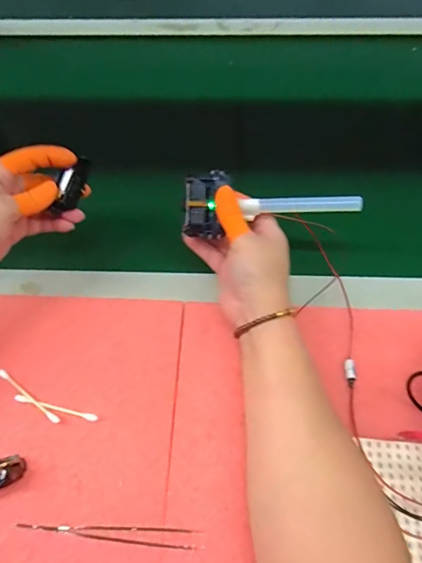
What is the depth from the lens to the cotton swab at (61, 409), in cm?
33.4
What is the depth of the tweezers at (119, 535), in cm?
29.2
